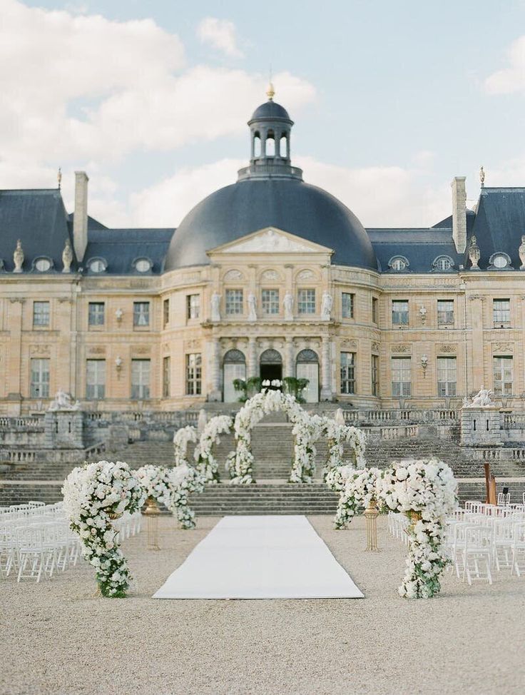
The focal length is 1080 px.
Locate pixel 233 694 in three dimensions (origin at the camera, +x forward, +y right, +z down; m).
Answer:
(8.22, -0.22, 2.64)

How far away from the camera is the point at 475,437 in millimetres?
35812

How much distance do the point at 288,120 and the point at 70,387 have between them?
16312 mm

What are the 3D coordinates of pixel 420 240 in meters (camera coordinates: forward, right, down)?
(52.44, 7.67, -5.17)

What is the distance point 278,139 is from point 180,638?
141ft

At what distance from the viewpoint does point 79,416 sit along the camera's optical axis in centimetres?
3800

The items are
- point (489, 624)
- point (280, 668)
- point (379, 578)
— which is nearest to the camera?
point (280, 668)

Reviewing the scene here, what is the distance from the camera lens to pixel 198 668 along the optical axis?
9.07 m

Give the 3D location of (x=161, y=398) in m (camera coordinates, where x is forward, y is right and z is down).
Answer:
(49.06, -4.58, 2.32)

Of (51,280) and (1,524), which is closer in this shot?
(1,524)

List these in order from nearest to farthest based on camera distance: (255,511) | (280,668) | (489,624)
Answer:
(280,668), (489,624), (255,511)

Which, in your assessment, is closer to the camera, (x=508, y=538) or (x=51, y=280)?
(x=508, y=538)

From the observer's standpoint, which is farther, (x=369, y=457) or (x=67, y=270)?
(x=67, y=270)

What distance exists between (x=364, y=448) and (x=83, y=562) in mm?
14947

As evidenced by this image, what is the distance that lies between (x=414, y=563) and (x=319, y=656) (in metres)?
3.62

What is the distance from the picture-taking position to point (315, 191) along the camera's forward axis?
49875 mm

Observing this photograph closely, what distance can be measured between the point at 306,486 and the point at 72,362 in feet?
79.0

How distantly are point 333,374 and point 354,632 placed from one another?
36178 mm

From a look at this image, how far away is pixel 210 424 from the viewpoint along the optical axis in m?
29.3

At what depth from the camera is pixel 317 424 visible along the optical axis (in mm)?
28828

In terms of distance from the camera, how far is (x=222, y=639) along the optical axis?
10242 mm

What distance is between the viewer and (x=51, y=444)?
3756cm

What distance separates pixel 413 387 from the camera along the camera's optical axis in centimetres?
4966
